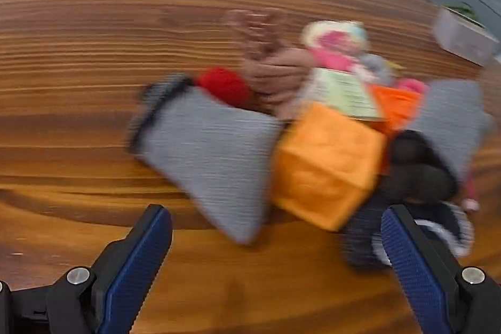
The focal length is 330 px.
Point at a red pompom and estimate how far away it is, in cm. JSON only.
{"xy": [221, 84], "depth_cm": 24.5}
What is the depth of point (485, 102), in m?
0.419
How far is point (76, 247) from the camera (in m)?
0.155
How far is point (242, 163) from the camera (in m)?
0.183
